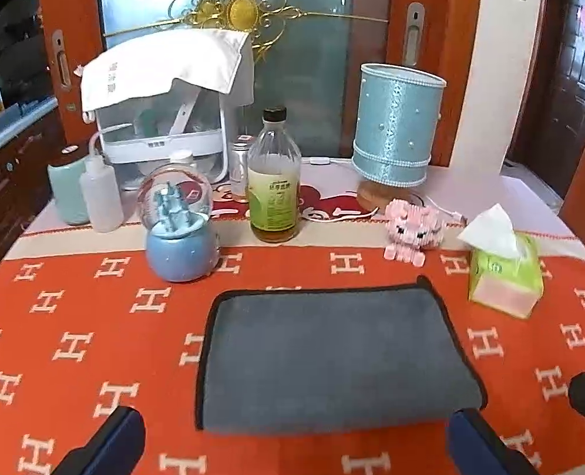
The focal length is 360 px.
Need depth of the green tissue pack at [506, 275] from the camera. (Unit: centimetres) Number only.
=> 41.5
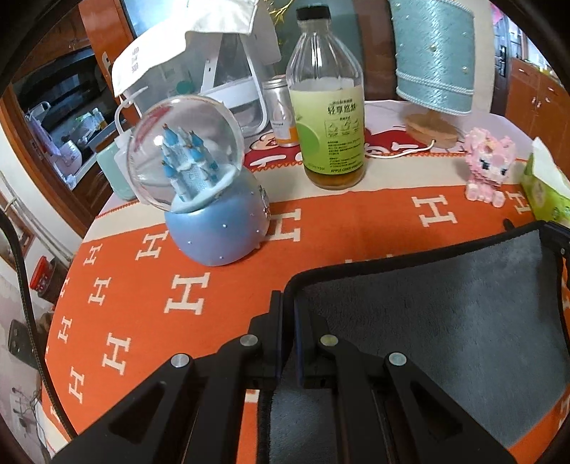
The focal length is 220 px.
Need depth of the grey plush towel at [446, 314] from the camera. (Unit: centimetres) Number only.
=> 12.1
